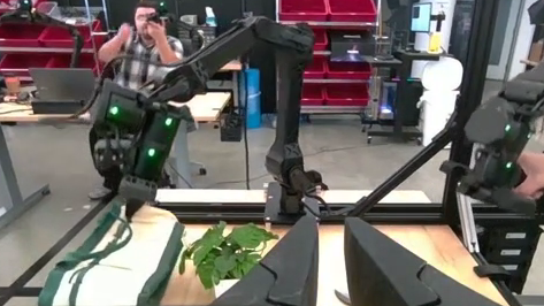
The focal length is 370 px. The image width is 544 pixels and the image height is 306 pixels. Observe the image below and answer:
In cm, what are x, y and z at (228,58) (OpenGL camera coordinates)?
(-7.5, 16.6, -67.1)

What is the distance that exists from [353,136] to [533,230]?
3.45 metres

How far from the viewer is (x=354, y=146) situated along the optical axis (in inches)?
151.96

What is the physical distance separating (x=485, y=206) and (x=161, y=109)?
0.75 m

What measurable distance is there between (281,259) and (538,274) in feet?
8.03

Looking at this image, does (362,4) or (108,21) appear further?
(108,21)

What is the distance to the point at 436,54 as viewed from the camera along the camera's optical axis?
11.544 feet

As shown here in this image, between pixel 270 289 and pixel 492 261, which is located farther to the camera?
pixel 492 261

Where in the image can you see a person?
(152, 37)

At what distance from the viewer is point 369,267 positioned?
0.08m

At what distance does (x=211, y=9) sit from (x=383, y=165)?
2.85 metres

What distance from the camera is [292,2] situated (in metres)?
4.22

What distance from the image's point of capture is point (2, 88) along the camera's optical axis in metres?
2.66

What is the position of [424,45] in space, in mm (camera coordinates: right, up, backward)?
(1558, 1094, -3736)

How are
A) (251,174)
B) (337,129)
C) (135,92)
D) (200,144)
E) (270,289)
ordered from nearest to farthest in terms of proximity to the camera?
(270,289) < (135,92) < (251,174) < (200,144) < (337,129)

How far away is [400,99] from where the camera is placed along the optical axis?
3.89 m

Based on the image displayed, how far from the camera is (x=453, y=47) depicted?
3801mm

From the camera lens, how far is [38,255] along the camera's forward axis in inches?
86.85
